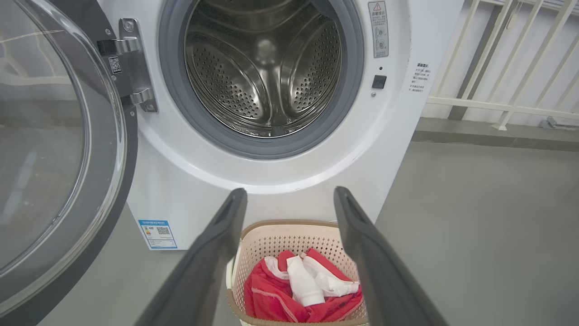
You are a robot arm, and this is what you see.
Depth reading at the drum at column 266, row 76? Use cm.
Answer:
79.1
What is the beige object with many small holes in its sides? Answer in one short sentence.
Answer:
It is a laundry basket.
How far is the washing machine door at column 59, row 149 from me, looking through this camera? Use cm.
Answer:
26.1
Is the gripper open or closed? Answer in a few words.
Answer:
It is open.
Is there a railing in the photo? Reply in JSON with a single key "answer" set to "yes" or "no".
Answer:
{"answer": "yes"}
